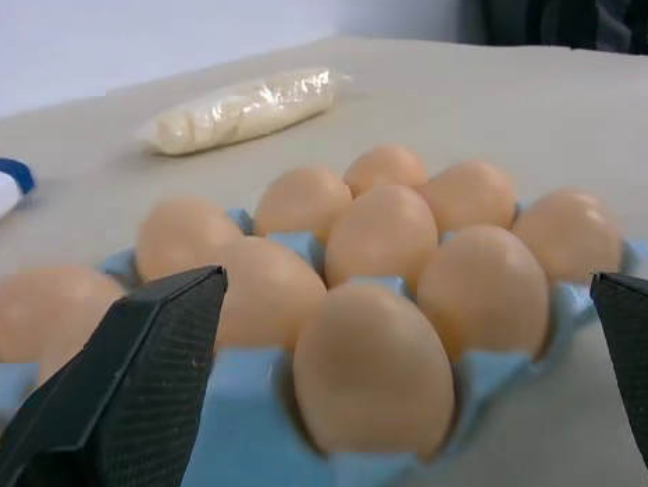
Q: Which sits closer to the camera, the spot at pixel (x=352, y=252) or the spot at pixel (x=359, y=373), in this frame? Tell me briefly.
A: The spot at pixel (x=359, y=373) sits closer.
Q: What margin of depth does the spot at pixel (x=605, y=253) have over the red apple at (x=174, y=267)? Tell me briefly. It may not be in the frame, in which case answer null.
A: null
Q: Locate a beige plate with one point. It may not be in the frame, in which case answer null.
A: null
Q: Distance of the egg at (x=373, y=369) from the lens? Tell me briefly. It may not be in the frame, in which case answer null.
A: Maybe 133mm.
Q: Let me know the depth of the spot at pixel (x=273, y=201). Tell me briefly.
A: Its depth is about 224mm.
